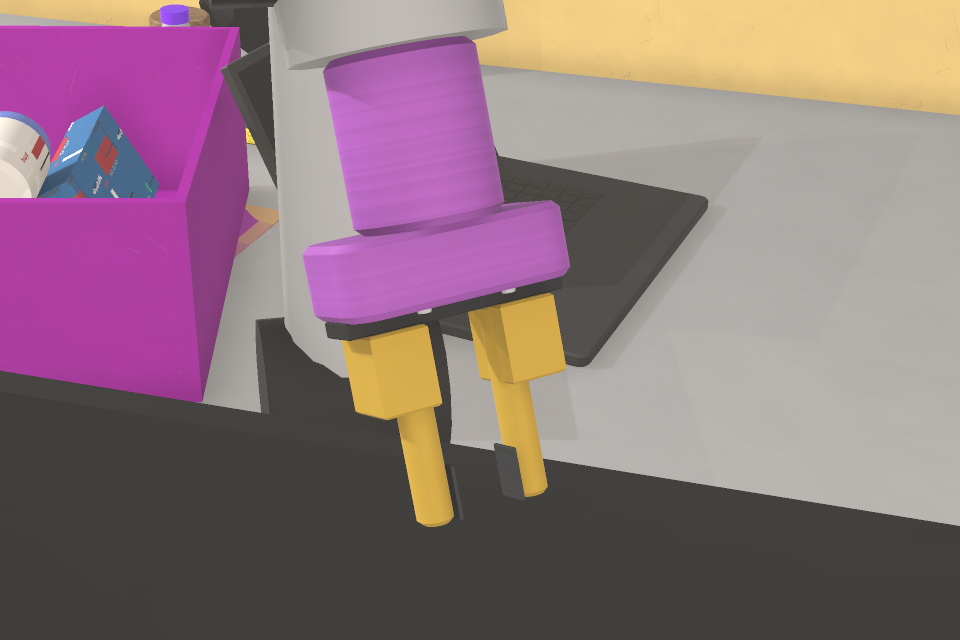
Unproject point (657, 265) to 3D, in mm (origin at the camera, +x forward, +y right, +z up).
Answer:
(1327, 162, 50)

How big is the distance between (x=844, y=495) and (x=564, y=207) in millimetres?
486

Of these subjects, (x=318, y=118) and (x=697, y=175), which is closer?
(x=318, y=118)

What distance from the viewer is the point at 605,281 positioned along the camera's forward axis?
1.295 m

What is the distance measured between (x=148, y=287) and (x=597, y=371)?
1.193 feet

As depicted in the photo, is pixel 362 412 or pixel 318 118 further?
pixel 318 118

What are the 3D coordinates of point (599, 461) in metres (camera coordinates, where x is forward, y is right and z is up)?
(1.073, 0.088, -0.104)

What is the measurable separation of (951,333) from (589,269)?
31.9cm

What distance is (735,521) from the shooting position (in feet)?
2.432

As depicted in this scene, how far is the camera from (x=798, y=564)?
0.744m

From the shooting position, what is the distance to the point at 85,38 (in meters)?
1.383

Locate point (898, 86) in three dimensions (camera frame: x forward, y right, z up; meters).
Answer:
(1.707, 0.491, 0.274)

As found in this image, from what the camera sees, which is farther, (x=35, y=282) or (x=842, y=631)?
(x=35, y=282)

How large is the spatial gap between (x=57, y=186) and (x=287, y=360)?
44.3 cm

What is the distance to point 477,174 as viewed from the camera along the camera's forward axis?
19.95 inches

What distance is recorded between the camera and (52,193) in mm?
1240

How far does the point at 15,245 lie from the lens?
3.461ft

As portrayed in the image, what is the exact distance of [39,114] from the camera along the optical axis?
4.652ft

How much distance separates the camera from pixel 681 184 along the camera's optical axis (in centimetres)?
151.4

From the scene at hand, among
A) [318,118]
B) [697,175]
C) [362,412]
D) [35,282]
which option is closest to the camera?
[362,412]

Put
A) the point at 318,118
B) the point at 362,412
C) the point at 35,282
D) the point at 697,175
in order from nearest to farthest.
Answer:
the point at 362,412 → the point at 318,118 → the point at 35,282 → the point at 697,175

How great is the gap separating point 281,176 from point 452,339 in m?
0.392

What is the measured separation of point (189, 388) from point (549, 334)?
0.638m
